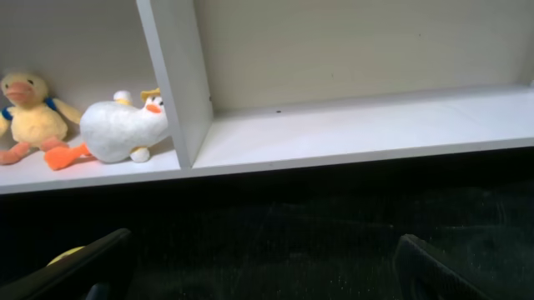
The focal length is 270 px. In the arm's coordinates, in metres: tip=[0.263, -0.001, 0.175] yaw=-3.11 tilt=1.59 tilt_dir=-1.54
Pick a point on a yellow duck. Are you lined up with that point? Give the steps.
Yellow duck: pixel (32, 116)
Going straight down, the gripper lands: below the image
Error right in the image ≈ -0.335 m
Error up in the image ≈ 0.280 m
Image right, in the arm's axes = (cos(yaw), sin(yaw)) = (cos(-3.11), sin(-3.11)) = (-1.000, -0.032)
Image up, in the arm's axes = (-sin(yaw), cos(yaw)) = (0.032, -1.000)
Move = error right × image right + error up × image up = -0.335 × (-1.000, -0.032) + 0.280 × (0.032, -1.000) = (0.344, -0.269) m
New position = tip + move = (0.263, -0.001) + (0.344, -0.269) = (0.607, -0.270) m
Length of the move = √(0.344² + (-0.269)²) = 0.437 m
Lined up (within 0.02 m)? 0.437 ≥ 0.02, so no
